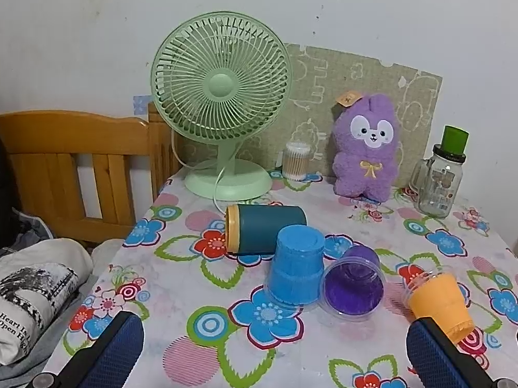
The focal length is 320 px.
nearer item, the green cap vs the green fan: the green fan
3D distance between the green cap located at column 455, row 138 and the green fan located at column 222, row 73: 44.5 cm
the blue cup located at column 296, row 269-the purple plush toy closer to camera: the blue cup
